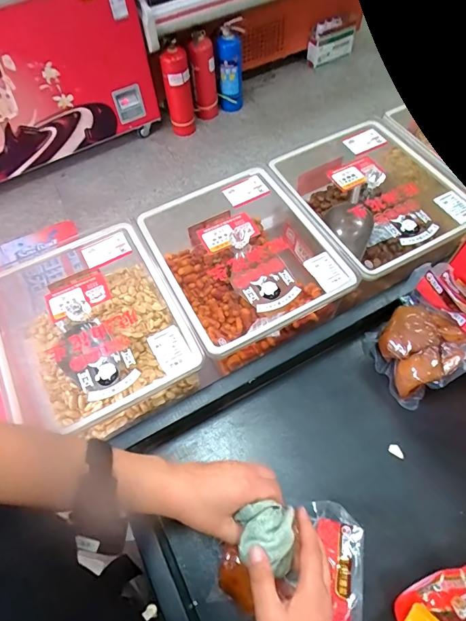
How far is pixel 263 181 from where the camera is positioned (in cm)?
64.7

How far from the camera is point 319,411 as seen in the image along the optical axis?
0.57m

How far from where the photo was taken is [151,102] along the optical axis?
5.325 ft

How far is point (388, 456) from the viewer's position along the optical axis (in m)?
0.53

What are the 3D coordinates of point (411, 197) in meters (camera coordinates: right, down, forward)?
(0.283, -0.179, 0.609)

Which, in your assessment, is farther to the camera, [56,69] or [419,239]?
[56,69]

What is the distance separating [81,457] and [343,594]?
0.34 meters

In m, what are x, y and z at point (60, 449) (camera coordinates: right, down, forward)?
(-0.157, 0.127, 0.350)

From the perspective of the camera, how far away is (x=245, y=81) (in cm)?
178.7

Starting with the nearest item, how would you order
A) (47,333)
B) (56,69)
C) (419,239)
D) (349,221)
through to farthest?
(419,239)
(47,333)
(349,221)
(56,69)

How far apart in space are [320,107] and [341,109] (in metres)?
0.11

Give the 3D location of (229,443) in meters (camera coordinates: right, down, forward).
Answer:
(-0.004, 0.193, 0.557)

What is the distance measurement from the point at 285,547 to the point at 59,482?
22.4 cm

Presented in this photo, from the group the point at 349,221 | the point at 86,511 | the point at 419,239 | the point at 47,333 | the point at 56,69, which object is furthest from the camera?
the point at 56,69

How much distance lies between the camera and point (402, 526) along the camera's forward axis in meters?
0.49

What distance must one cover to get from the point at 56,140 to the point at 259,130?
34.22 inches

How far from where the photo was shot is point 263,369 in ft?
1.81

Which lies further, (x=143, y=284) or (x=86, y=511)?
(x=143, y=284)

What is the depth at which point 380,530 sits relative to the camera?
489mm

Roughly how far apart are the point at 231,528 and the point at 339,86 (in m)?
2.06

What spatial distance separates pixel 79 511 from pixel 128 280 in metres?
0.38

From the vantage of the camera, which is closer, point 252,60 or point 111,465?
point 111,465

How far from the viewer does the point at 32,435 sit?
0.34 m
